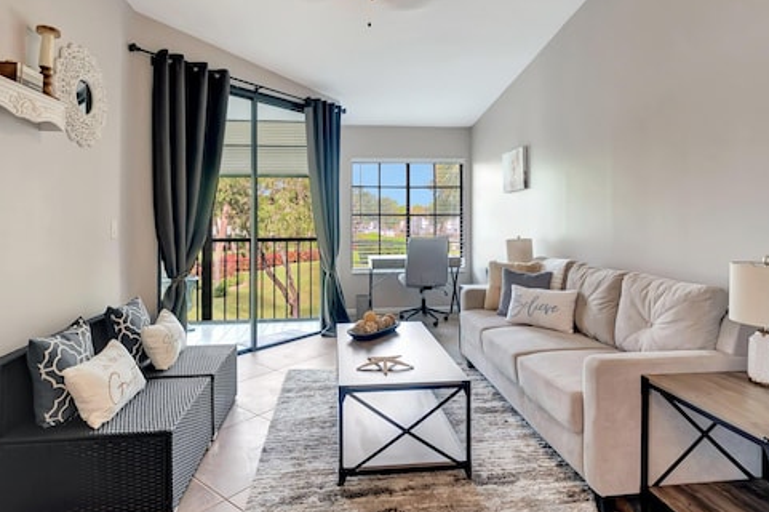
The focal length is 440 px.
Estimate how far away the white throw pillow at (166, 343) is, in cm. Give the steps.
Endpoints: (147, 356), (181, 324)
Actual span ≈ 26.4 cm
Span in pixels = √((181 - 147)² + (356 - 324)²) = 47 px
Distance from the camera = focal length × actual span / span in pixels = 440 × 26.4 / 47 = 247.1 cm
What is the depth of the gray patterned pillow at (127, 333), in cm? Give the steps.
Endpoints: (122, 304), (143, 368)
Actual span ≈ 38.2 cm
Span in pixels = √((143 - 122)² + (368 - 304)²) = 67 px
Distance from the camera = focal length × actual span / span in pixels = 440 × 38.2 / 67 = 250.9 cm
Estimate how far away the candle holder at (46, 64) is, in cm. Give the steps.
Endpoints: (47, 25), (53, 96)
Actual span ≈ 34.3 cm
Span in pixels = √((53 - 47)² + (96 - 25)²) = 71 px
Distance from the camera = focal length × actual span / span in pixels = 440 × 34.3 / 71 = 212.6 cm
